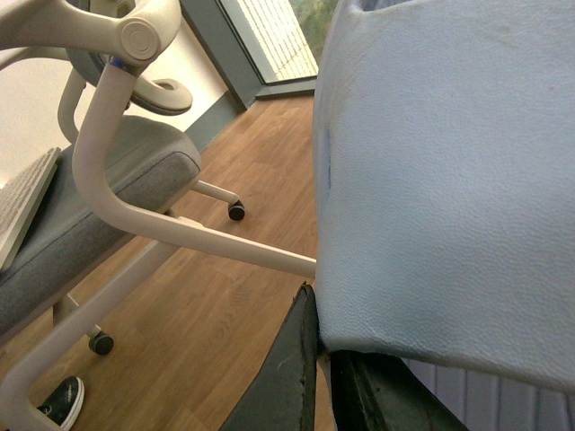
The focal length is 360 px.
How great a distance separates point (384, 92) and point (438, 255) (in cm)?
3.5

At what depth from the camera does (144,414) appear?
793mm

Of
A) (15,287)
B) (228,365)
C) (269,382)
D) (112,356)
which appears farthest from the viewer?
(112,356)

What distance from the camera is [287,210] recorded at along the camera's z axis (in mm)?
1037

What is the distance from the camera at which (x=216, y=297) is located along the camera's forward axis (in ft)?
3.102

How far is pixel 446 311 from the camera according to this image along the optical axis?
2.38 inches

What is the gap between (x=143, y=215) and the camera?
0.435 meters

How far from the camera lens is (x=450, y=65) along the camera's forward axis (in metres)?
0.067

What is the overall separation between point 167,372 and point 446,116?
3.028 feet

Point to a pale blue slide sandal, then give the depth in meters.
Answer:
(449, 180), 0.062 meters

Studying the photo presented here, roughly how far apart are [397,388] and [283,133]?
141.8 centimetres

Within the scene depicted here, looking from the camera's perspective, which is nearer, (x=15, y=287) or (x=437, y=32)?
(x=437, y=32)

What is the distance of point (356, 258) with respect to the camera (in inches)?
2.80

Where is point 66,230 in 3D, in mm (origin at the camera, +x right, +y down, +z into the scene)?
(-273, 12, 441)

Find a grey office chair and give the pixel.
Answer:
(100, 189)

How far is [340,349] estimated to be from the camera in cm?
7.0

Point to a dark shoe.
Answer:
(62, 402)

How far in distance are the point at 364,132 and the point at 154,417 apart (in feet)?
2.897

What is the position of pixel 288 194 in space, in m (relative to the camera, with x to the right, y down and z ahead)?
(0.007, -0.080, 1.097)

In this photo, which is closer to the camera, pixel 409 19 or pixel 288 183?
pixel 409 19
